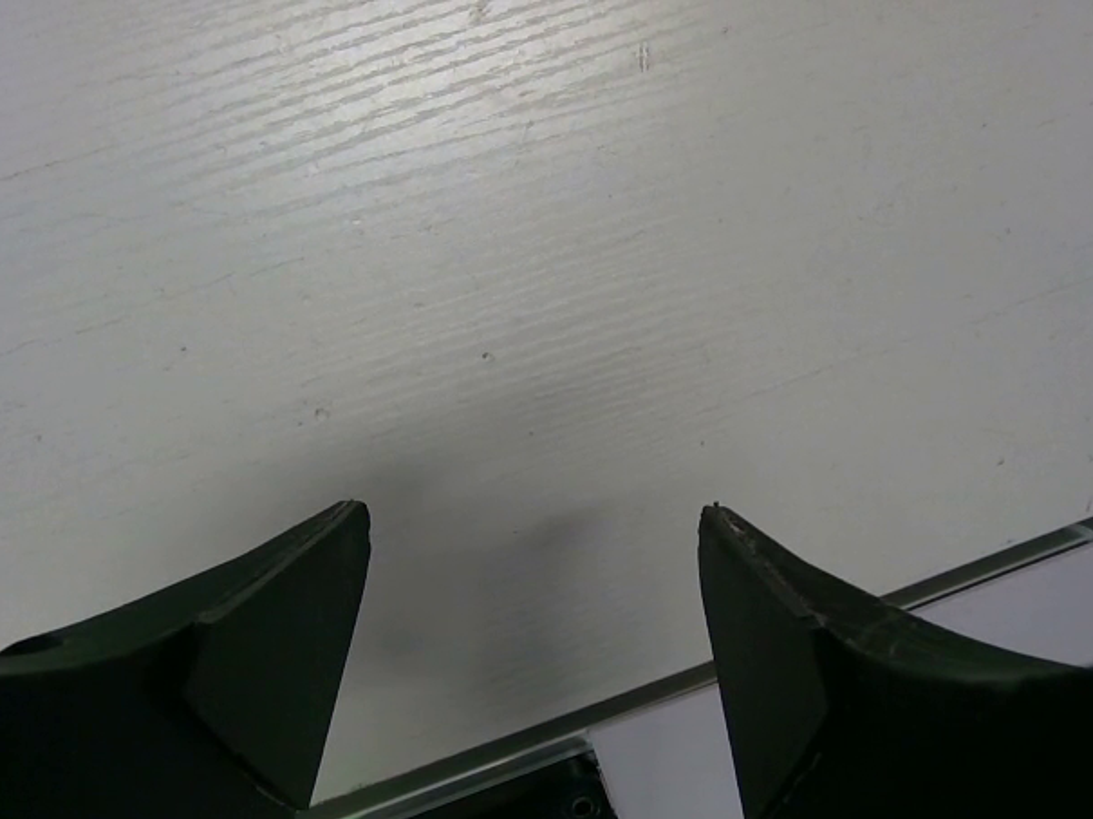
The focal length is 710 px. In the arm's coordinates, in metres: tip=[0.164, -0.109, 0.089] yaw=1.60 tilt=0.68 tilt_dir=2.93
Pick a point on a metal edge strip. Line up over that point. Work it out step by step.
Metal edge strip: pixel (394, 800)
Where the gripper would land: (492, 436)
Error right in the picture ≈ -0.038 m
Error up in the picture ≈ -0.135 m
Picture right, in the arm's axes = (cos(yaw), sin(yaw)) = (cos(1.60), sin(1.60)) = (-0.029, 1.000)
Picture up, in the arm's axes = (-sin(yaw), cos(yaw)) = (-1.000, -0.029)
Move = error right * picture right + error up * picture up = -0.038 * (-0.029, 1.000) + (-0.135) * (-1.000, -0.029) = (0.136, -0.034) m
Target = tip + move = (0.164, -0.109) + (0.136, -0.034) = (0.300, -0.143) m
Length of the move = sqrt(0.136^2 + (-0.034)^2) = 0.140 m
Already lined up (within 0.02 m)? 0.140 >= 0.02, so no
